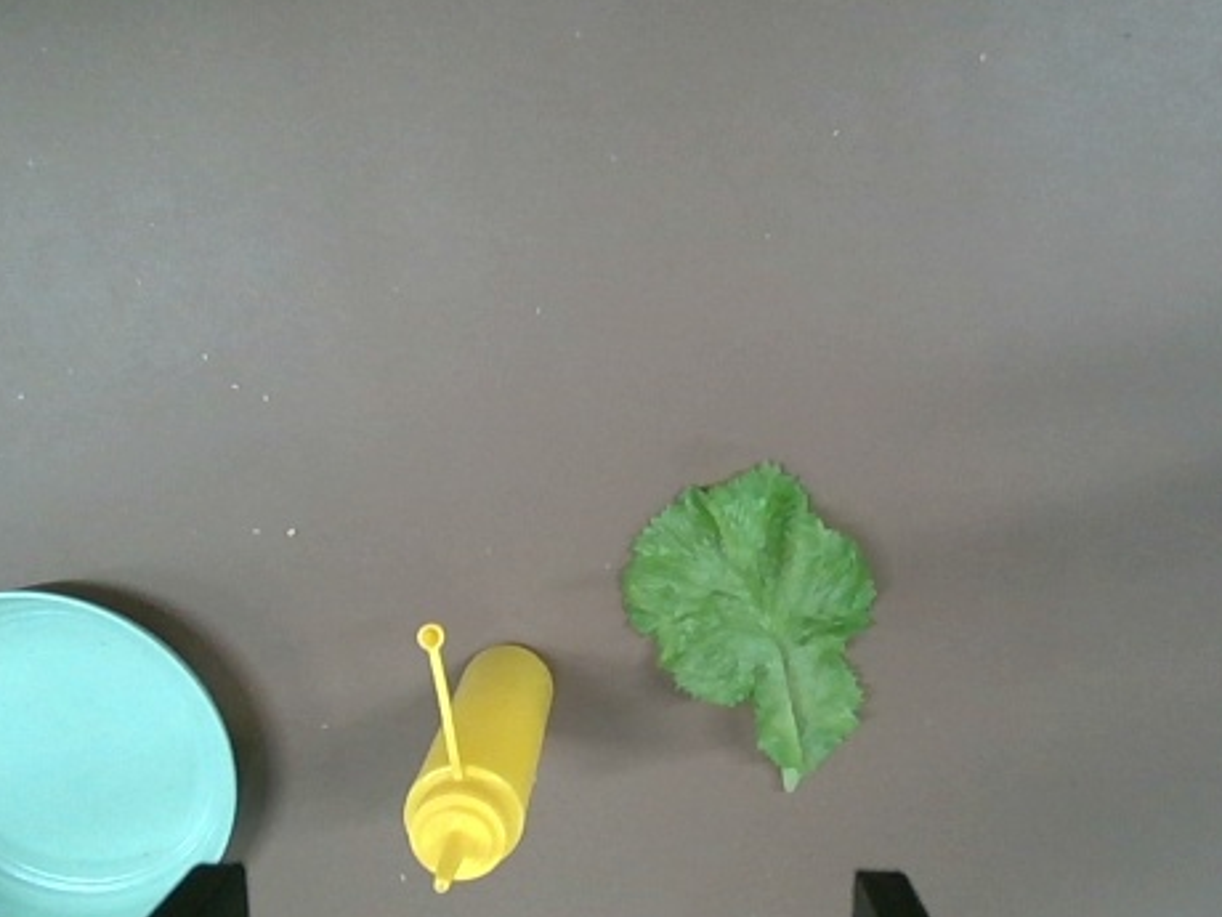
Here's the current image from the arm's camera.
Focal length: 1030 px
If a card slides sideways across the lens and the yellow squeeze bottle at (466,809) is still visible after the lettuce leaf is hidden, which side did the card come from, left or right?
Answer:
right
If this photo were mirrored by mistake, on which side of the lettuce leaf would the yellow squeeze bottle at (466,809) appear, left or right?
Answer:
right
